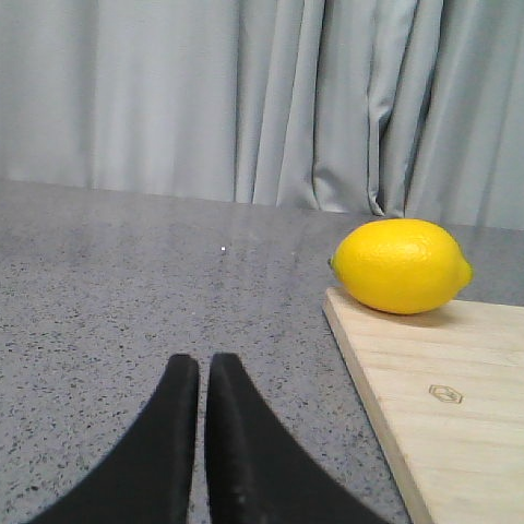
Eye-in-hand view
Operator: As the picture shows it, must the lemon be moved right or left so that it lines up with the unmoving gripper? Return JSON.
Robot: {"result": "left"}
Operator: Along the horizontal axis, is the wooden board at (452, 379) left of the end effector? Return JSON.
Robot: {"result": false}
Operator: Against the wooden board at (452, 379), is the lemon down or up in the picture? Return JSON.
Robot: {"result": "up"}
